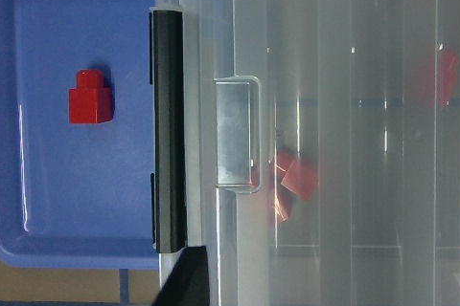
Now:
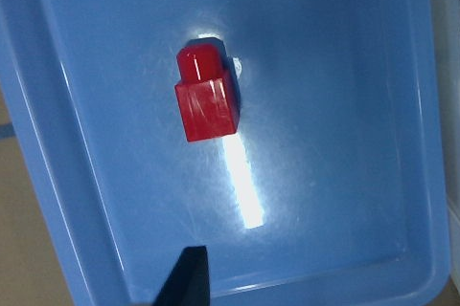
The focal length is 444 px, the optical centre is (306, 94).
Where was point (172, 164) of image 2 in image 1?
[68, 142]
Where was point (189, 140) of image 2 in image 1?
[70, 121]
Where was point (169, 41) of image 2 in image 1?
[81, 66]
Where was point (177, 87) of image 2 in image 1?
[71, 90]
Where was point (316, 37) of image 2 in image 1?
hidden
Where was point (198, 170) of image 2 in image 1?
[83, 149]
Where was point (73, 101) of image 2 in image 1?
[20, 92]
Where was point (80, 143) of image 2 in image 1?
[17, 118]
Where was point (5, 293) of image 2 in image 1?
out of view
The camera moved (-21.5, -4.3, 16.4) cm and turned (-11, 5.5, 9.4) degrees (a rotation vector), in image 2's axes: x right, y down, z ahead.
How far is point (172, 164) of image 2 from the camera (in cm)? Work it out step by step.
In image 1: (68, 142)
Lens distortion: small
Corrected for the turn = (68, 142) rotated by (11, -5.5, -9.4) degrees = (18, 101)
Shift in x = 18 − 172 = -154 px
Pixels from centre = 18 − 306 = -288 px
Depth = (focal length × move right − pixels from centre × move ahead) / shift = (444 × (-21.5) − (-288) × 16.4) / (-154) = (-9546 − (-4723.2)) / (-154) = -4822.8 / (-154) = 31.3 cm
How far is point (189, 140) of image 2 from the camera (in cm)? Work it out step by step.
In image 1: (70, 121)
Lens distortion: small
Corrected for the turn = (70, 121) rotated by (11, -5.5, -9.4) degrees = (14, 79)
Shift in x = 14 − 189 = -175 px
Pixels from centre = 14 − 306 = -292 px
Depth = (focal length × move right − pixels from centre × move ahead) / shift = (444 × (-21.5) − (-292) × 16.4) / (-175) = (-9546 − (-4788.8)) / (-175) = -4757.2 / (-175) = 27.2 cm
